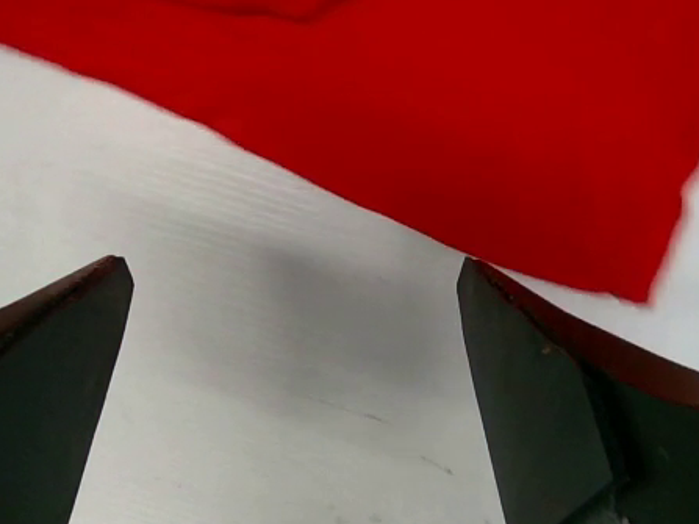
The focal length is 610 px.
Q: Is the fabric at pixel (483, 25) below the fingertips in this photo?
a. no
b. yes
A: a
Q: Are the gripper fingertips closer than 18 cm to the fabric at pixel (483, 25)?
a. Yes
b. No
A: a
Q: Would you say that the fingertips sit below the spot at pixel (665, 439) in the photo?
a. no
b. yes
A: a
